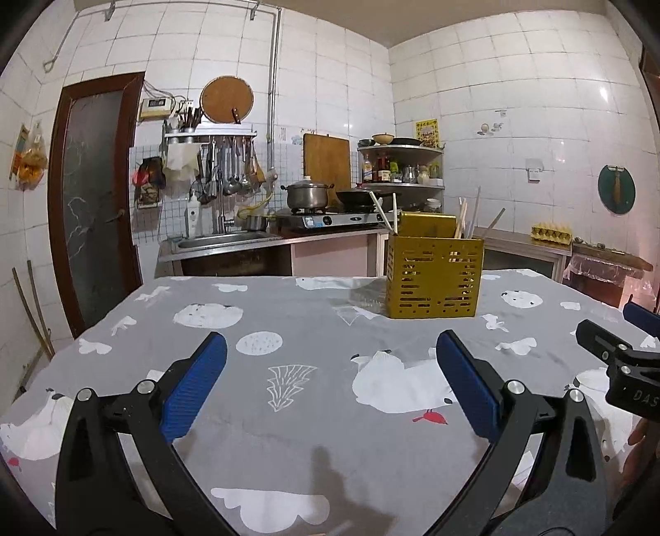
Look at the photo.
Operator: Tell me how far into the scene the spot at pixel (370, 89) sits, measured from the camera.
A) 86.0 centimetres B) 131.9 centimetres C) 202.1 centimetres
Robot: C
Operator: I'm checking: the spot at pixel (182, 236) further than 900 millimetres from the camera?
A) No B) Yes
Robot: B
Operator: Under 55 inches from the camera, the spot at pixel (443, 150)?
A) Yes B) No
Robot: B
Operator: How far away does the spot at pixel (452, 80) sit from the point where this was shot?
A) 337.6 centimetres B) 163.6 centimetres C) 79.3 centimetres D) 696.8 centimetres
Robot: B
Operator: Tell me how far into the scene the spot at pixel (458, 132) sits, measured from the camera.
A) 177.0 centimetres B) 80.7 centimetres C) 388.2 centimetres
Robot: A
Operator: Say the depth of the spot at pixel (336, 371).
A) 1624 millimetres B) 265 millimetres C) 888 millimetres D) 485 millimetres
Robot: B
